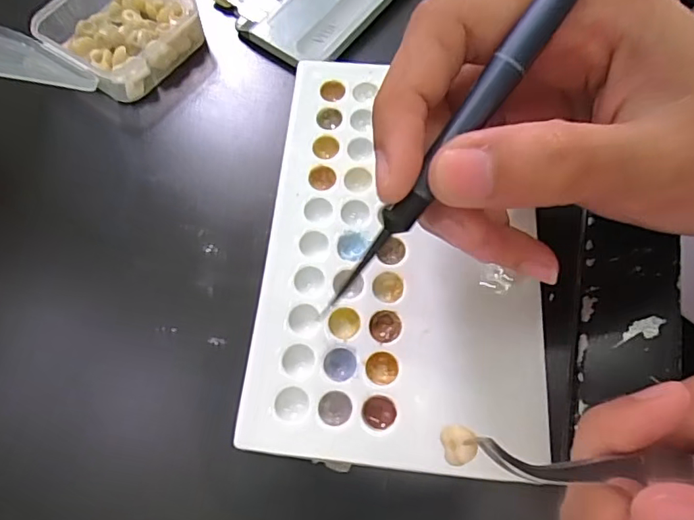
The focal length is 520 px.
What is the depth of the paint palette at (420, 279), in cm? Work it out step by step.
Edges: (385, 64), (385, 468)
True size ≈ 14.1 cm
Apparent size = 468 - 64 = 404 px
Distance from the camera = focal length * true size / apparent size = 520 * 14.1 / 404 = 18.1 cm
